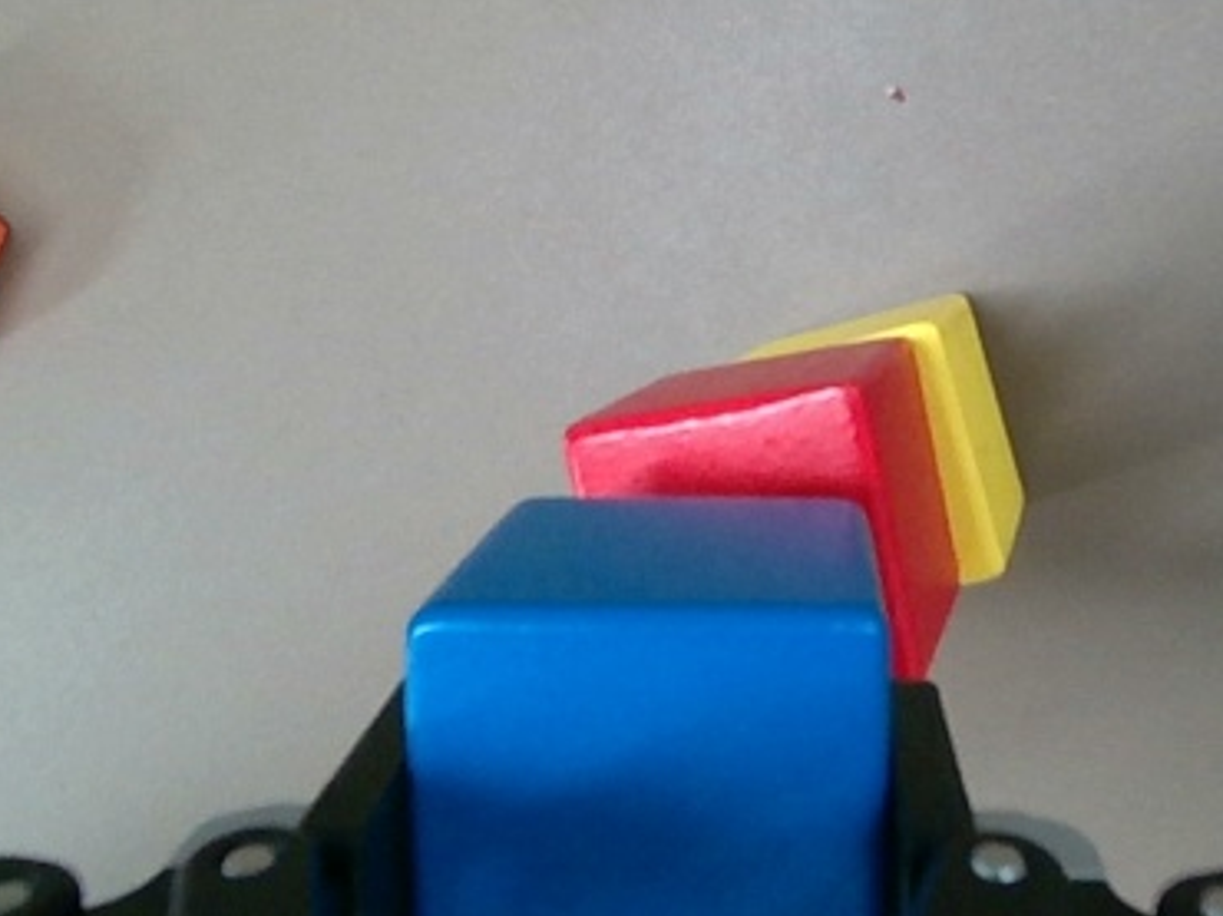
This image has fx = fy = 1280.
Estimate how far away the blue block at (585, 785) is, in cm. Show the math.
Real span ≈ 4.8 cm
Endpoints: (414, 785), (887, 785)
Span in the image = 887 − 414 = 473 px
Depth = focal length × real span ÷ span in the image = 1280 × 4.8 ÷ 473 = 13.0 cm
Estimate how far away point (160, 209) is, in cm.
33.9
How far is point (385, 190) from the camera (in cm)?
31.9
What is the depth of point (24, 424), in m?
0.360
